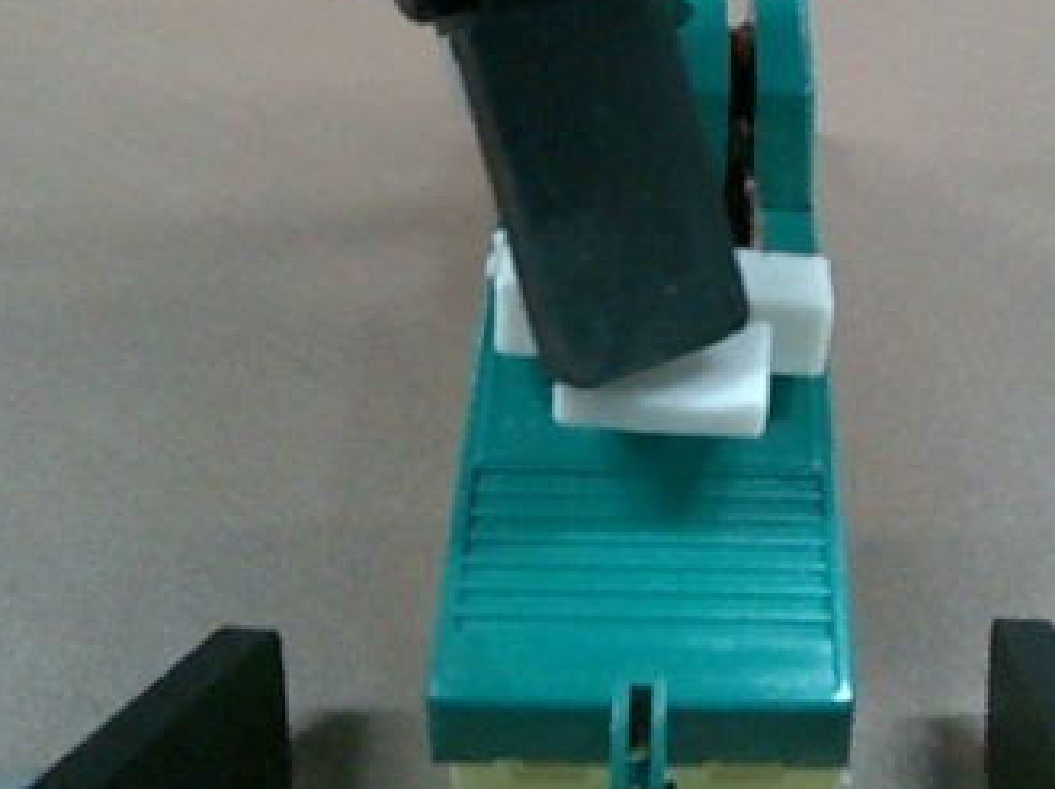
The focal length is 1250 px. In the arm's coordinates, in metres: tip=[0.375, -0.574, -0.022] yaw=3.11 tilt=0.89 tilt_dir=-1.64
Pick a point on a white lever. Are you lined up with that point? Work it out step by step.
White lever: pixel (710, 392)
Where the gripper would land if it went straight down: (634, 692)
Offset right in the picture ~ 0.008 m
Offset up in the picture ~ 0.006 m
Picture right, in the arm's axes = (cos(yaw), sin(yaw)) = (cos(3.11), sin(3.11)) = (-1.000, 0.032)
Picture up, in the arm's axes = (-sin(yaw), cos(yaw)) = (-0.032, -1.000)
Move = offset right * picture right + offset up * picture up = 0.008 * (-1.000, 0.032) + 0.006 * (-0.032, -1.000) = (-0.008, -0.006) m
Target = tip + move = (0.375, -0.574) + (-0.008, -0.006) = (0.367, -0.580) m
Length of the move = sqrt((-0.008)**2 + (-0.006)**2) = 0.010 m
Lined up (within 0.02 m)? 0.010 < 0.02, so yes
